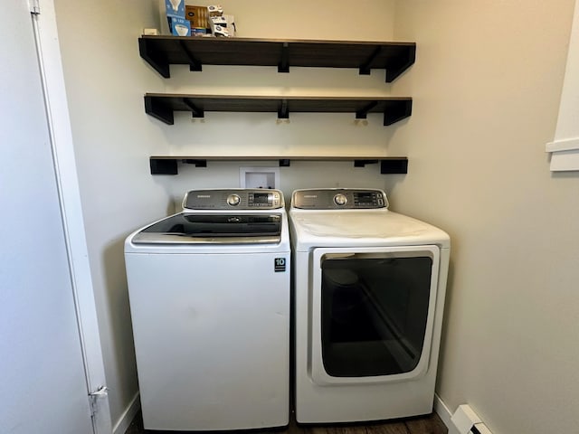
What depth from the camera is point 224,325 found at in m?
1.05

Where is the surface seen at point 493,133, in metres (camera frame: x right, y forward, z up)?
(0.77, 0.93, 0.31)

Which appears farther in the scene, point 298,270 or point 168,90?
point 168,90

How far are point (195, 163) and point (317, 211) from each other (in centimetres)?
96

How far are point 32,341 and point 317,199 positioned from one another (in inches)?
55.6

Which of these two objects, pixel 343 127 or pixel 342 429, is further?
pixel 343 127

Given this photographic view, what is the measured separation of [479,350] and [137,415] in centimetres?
164

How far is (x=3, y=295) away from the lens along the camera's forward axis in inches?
26.3

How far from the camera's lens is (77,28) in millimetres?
927

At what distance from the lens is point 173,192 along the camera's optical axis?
1.81 m

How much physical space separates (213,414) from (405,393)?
92 centimetres

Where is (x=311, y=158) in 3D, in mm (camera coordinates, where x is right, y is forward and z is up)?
(145, 1617, 383)

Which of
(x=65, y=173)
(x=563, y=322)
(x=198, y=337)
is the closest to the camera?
(x=563, y=322)

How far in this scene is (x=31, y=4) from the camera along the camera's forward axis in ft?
2.45

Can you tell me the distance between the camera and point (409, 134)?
60.7 inches

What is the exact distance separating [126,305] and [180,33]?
153 cm

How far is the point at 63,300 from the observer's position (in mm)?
876

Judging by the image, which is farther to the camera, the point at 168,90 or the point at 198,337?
the point at 168,90

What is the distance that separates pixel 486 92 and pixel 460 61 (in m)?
0.24

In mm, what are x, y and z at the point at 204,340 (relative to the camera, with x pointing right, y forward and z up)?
(-368, 1062, -532)

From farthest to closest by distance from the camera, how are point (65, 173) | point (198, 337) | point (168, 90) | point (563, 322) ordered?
1. point (168, 90)
2. point (198, 337)
3. point (65, 173)
4. point (563, 322)

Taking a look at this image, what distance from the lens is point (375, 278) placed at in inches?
42.4

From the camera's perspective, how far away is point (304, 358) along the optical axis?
1118mm
